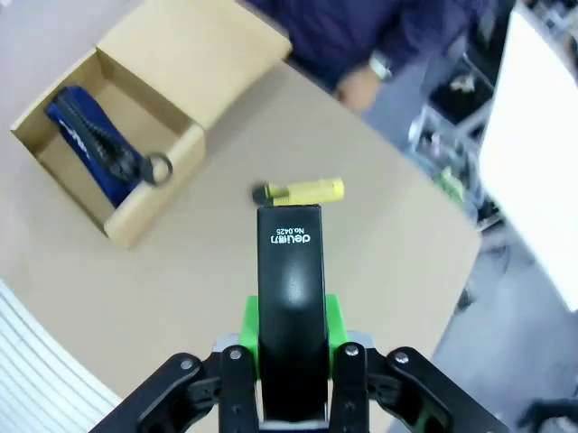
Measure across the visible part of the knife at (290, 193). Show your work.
Actual size ≈ 14.5 cm
Opposite edges: (253, 196), (344, 190)
Size in the image = sqrt((344 - 253)^2 + (196 - 190)^2) = 91 px
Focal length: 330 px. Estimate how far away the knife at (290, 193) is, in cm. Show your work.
Distance from the camera = focal length * actual size / size in the image = 330 * 14.5 / 91 = 52.6 cm
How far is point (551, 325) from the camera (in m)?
1.774
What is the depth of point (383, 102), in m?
1.658
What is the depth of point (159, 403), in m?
0.081
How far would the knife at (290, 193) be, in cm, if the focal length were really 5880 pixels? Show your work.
Distance from the camera = focal length * actual size / size in the image = 5880 * 14.5 / 91 = 936.9 cm
